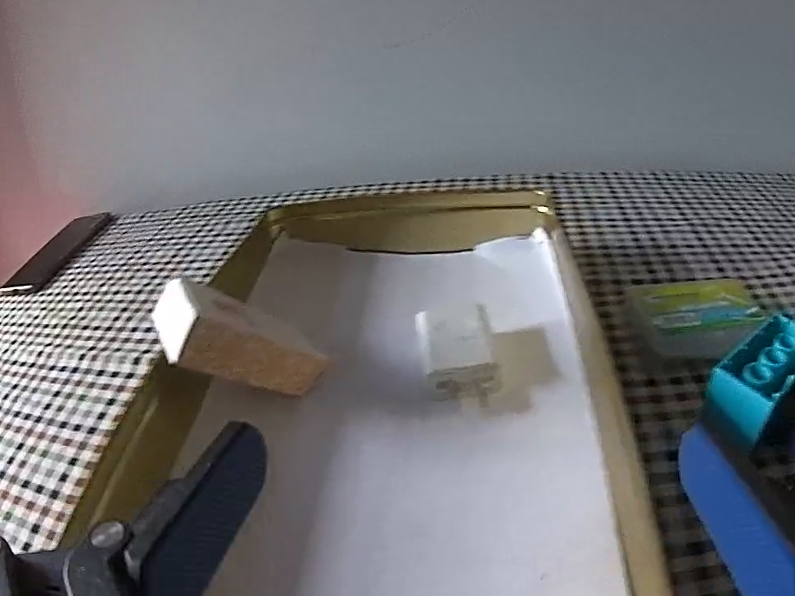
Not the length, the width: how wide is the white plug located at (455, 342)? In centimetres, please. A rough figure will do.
Approximately 3 cm.
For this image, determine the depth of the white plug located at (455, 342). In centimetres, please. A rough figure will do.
Approximately 24 cm.
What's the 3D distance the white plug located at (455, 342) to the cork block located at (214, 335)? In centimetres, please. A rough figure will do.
Approximately 11 cm.
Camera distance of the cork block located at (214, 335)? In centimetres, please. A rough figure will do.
Approximately 18 cm.
